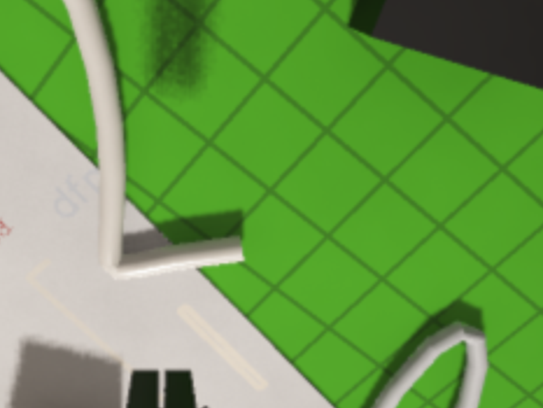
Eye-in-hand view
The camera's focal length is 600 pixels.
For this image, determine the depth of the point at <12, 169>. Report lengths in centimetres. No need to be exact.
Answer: About 14 cm.
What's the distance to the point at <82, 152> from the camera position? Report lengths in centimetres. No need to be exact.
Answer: About 14 cm.
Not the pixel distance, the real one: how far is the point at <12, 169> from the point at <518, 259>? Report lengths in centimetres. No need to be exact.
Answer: About 13 cm.
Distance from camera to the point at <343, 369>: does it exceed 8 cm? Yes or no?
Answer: Yes.
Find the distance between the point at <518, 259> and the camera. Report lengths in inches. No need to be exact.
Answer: About 7 in.
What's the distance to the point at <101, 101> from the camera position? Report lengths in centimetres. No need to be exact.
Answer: About 13 cm.
